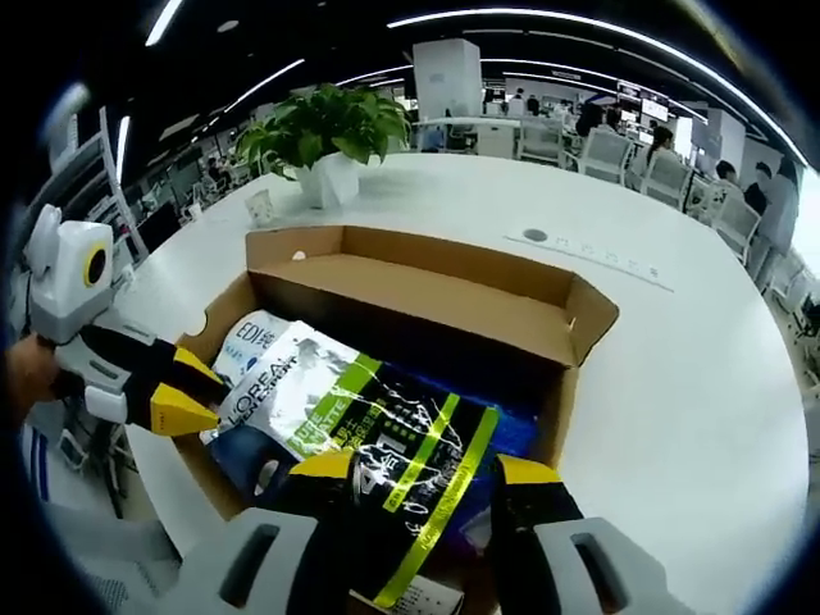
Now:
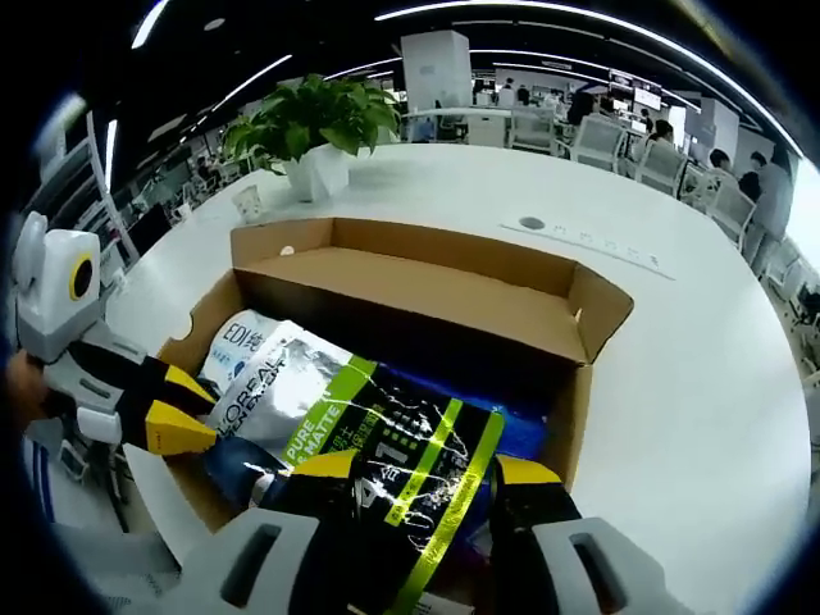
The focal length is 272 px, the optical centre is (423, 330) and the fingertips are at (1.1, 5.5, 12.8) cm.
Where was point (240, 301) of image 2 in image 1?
[254, 302]
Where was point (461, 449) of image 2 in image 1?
[456, 441]
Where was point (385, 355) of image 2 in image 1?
[389, 355]
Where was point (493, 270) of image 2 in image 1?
[495, 280]
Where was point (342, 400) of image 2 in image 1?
[348, 394]
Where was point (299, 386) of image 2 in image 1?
[308, 381]
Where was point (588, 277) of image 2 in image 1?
[583, 288]
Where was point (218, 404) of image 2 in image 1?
[229, 395]
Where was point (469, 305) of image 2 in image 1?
[469, 312]
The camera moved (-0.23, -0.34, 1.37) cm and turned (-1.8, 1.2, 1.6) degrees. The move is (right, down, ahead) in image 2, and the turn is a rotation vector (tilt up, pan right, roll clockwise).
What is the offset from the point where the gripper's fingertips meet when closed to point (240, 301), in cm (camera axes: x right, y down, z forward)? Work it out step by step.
In image 1: (254, 302)
Lens distortion: too large to triangulate
Depth ~ 22.0 cm
Right of the camera ~ -17.9 cm
Down from the camera ~ -2.8 cm
Offset = (right, down, depth) - fingertips = (-17.9, -2.8, 22.0) - (1.1, 5.5, 12.8) = (-19.0, -8.3, 9.2) cm
Between the fingers? no
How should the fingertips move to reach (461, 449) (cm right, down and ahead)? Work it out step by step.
In image 1: (456, 441)
Lens distortion: small
Without the rotation = (456, 441) rotated by (1.8, -1.2, -1.6) degrees = (453, 430)
Shift in y = 430 - 449 = -19 px
Pixels from centre = 430 - 330 = 100 px
Depth = (focal length * move down - pixels from centre * move ahead) / shift = (272 * (-0.34) - 100 * 1.37) / (-19) = (-92.48 - 137) / (-19) = -229.48 / (-19) = 12.1 cm
Right of the camera ~ 1.8 cm
Down from the camera ~ 5.7 cm
Offset = (right, down, depth) - fingertips = (1.8, 5.7, 12.1) - (1.1, 5.5, 12.8) = (0.7, 0.2, -0.7) cm
Between the fingers? yes
